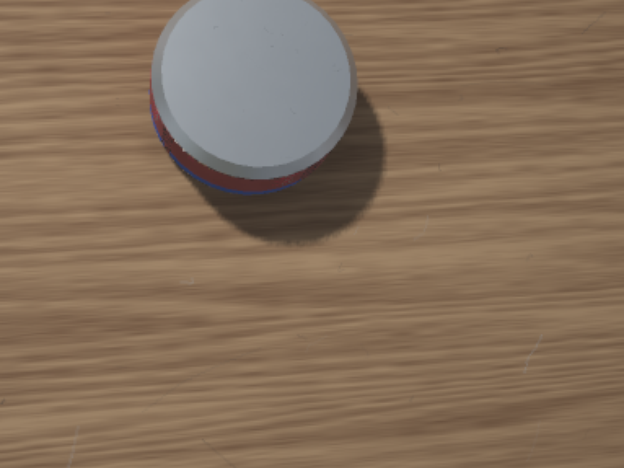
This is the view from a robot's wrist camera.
direct distance the can at pixel (x=251, y=87)–the spot at pixel (x=434, y=186): 0.098 metres
the spot at pixel (x=375, y=145) ↔ the spot at pixel (x=377, y=357) distance: 0.093 metres
the can at pixel (x=251, y=87) distance to camera: 0.374 metres
camera depth of the spot at pixel (x=108, y=154): 0.393 metres
est. distance the spot at pixel (x=220, y=61) to the spot at pixel (x=582, y=372): 0.205 metres
the spot at pixel (x=377, y=357) z-depth: 0.399 metres
measured depth of the spot at pixel (x=220, y=61): 0.373 metres
depth of the spot at pixel (x=434, y=186): 0.418 metres
